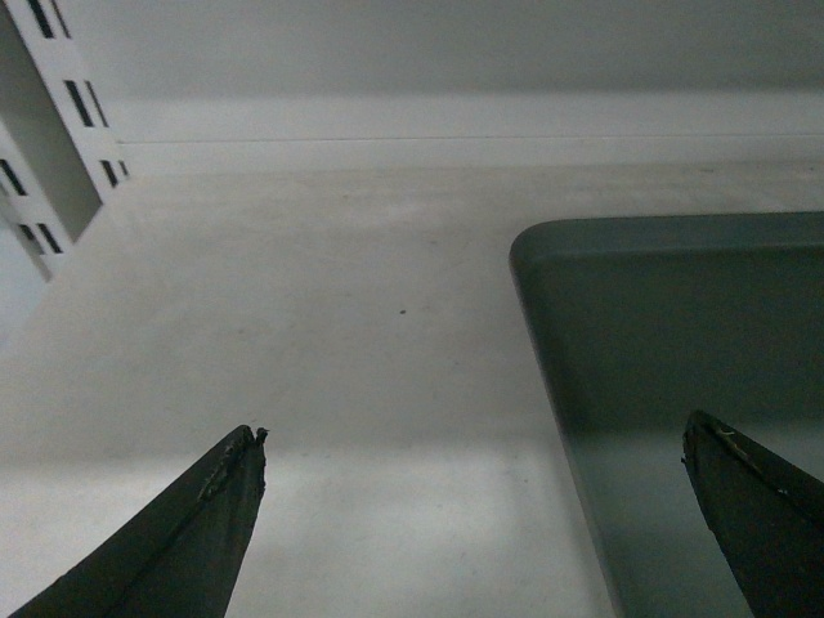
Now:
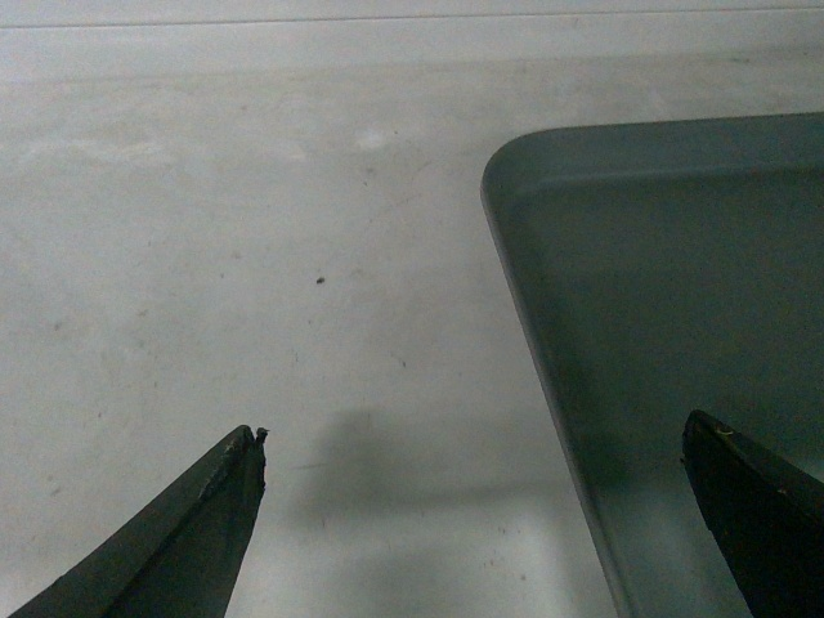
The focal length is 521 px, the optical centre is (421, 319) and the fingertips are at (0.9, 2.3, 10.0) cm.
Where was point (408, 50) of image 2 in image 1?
[460, 159]
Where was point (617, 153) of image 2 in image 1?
[608, 236]
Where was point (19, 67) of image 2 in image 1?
[196, 166]
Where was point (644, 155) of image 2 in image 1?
[624, 239]
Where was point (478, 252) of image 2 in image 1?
[506, 299]
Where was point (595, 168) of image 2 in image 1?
[590, 246]
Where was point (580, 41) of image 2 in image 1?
[584, 155]
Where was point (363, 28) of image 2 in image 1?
[428, 144]
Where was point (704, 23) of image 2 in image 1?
[679, 144]
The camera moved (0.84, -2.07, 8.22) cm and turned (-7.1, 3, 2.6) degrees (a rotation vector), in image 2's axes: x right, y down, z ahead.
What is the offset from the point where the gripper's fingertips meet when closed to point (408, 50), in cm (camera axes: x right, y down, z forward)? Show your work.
In image 1: (460, 159)
Lens distortion: small
Corrected for the turn = (460, 159) rotated by (7.1, -3, -2.6) degrees = (425, 85)
Parallax in y = 85 - 50 = 35 px
Pixels from centre = 85 - 319 = -234 px
Depth = (focal length × move down - pixels from centre × move ahead) / parallax = (521 × (-2.07) - (-234) × 8.22) / 35 = (-1078.47 - (-1923.48)) / 35 = 845.01 / 35 = 24.1 cm
Right of the camera = (x - centre x) × depth / focal length = (408 - 421) × 24.1 / 521 = -0.6 cm
Down from the camera = (y - centre y) × depth / focal length = (50 - 319) × 24.1 / 521 = -12.4 cm
From the fingertips = (right, down, depth) - fingertips = (-0.6, -12.4, 24.1) - (0.9, 2.3, 10.0) = (-1.5, -14.7, 14.1) cm
Would the fingertips close on that exact spot? no
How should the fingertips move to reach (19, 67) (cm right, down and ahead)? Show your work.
In image 1: (196, 166)
Lens distortion: small
Corrected for the turn = (196, 166) rotated by (7.1, -3, -2.6) degrees = (143, 100)
Parallax in x = 143 - 19 = 124 px
Pixels from centre = 143 - 421 = -278 px
Depth = (focal length × move right - pixels from centre × move ahead) / parallax = (521 × 0.84 - (-278) × 8.22) / 124 = (437.64 - (-2285.16)) / 124 = 2722.8 / 124 = 22.0 cm
Right of the camera = (x - centre x) × depth / focal length = (19 - 421) × 22.0 / 521 = -17.0 cm
Down from the camera = (y - centre y) × depth / focal length = (67 - 319) × 22.0 / 521 = -10.6 cm
From the fingertips = (right, down, depth) - fingertips = (-17.0, -10.6, 22.0) - (0.9, 2.3, 10.0) = (-17.9, -12.9, 12.0) cm
Would the fingertips close on that exact spot? no
